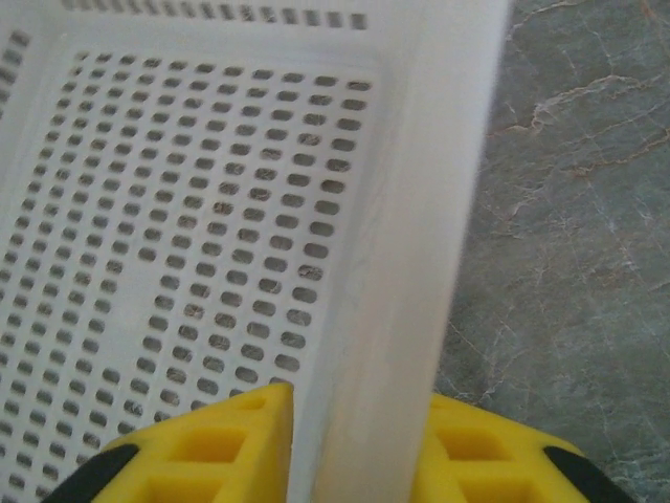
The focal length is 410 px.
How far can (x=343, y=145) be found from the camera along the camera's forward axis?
0.574 ft

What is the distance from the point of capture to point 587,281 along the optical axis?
15.2 centimetres

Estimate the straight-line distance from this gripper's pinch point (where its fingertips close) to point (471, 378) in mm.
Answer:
78

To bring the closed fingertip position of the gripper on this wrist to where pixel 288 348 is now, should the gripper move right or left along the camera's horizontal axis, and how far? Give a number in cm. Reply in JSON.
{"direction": "left", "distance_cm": 2.0}

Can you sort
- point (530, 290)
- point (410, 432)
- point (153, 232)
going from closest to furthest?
point (410, 432) → point (530, 290) → point (153, 232)

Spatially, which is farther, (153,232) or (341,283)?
(153,232)

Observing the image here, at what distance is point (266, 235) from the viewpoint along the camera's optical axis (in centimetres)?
17.3

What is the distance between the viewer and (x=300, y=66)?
182 millimetres

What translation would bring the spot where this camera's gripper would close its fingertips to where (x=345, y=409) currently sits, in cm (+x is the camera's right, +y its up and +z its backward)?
(0.1, 1.0, 3.0)

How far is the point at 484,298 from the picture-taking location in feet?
0.512

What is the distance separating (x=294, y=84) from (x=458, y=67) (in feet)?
0.414

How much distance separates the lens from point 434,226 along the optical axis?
0.066 m

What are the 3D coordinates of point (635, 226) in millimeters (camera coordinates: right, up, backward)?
(111, 8, -151)

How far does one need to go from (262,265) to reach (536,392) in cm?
11.6

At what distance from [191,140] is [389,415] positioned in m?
0.163

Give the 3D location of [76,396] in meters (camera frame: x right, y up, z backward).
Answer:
(-0.117, -0.066, -0.180)

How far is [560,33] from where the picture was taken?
170mm

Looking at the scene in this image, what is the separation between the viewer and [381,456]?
0.200 ft

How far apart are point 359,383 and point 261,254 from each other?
0.116 meters

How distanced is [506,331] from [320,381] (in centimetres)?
7.2

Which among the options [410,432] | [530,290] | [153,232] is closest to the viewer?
[410,432]

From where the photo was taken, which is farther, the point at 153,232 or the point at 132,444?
the point at 153,232

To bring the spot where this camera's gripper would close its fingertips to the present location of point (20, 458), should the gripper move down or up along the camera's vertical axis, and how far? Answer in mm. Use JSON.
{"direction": "down", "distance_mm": 58}

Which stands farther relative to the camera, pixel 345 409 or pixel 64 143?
pixel 64 143

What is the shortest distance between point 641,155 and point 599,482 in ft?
0.474

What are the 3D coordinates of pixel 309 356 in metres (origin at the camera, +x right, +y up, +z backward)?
(-0.012, -0.042, -0.160)

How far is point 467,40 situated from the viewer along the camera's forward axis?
0.070 meters
